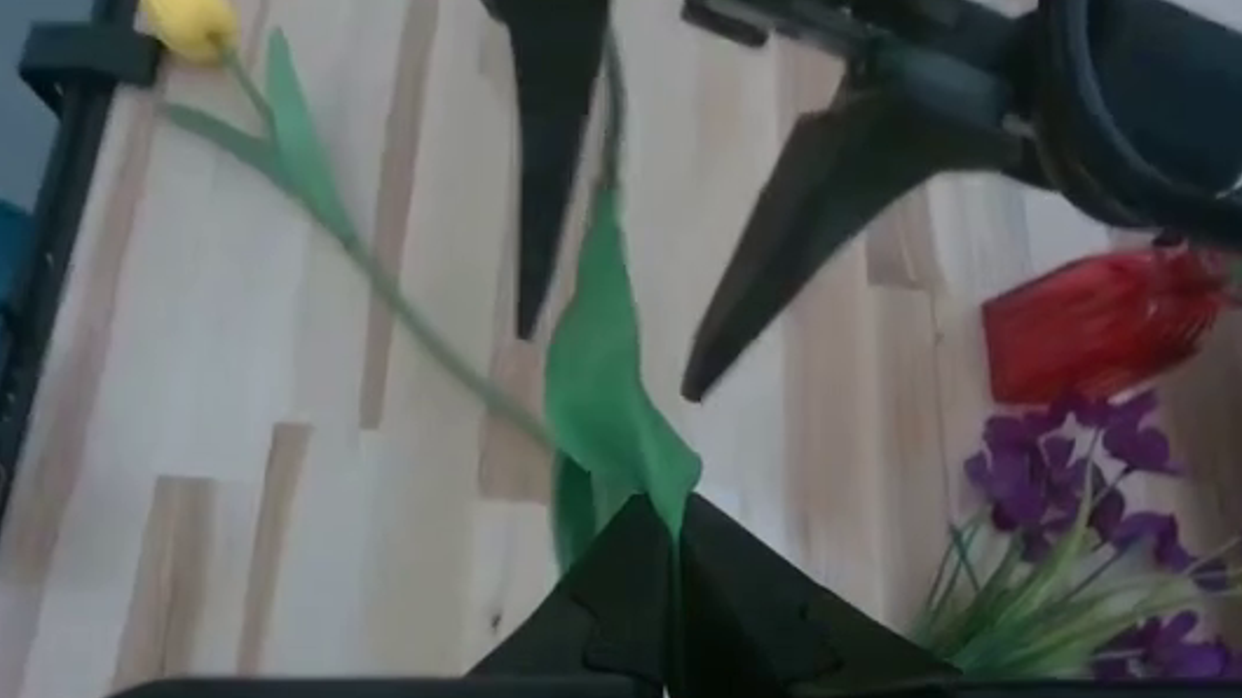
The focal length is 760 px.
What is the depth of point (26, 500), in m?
0.301
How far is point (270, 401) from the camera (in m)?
0.322
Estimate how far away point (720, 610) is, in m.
0.074
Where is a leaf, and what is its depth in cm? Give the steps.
Position in the image: (298, 144)
Opposite edges: (267, 57), (331, 230)
Size in pixels = √((331 - 267)² + (230 - 57)²) = 184 px
Actual size ≈ 8.6 cm
Depth = focal length · actual size / size in pixels = 760 · 8.6 / 184 = 35.5 cm
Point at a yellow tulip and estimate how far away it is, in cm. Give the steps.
Position in the image: (190, 10)
Opposite edges: (148, 16), (235, 16)
Size in pixels = 235 - 148 = 87 px
Actual size ≈ 3.8 cm
Depth = focal length · actual size / size in pixels = 760 · 3.8 / 87 = 33.2 cm
